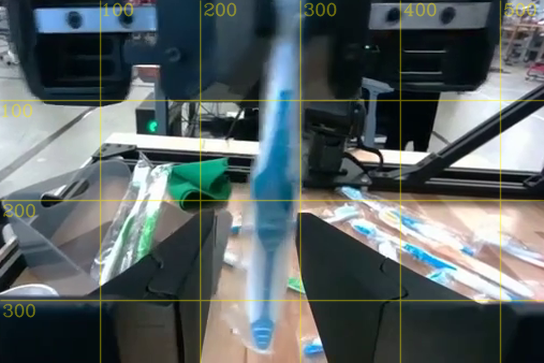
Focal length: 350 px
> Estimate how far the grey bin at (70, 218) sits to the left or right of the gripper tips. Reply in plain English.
Relative to the jaws, the side-to-side position of the grey bin at (70, 218) is 7 inches left.
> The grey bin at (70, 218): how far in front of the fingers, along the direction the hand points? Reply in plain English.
The grey bin at (70, 218) lies ahead of the gripper tips, along the gripper axis, by 10 inches.
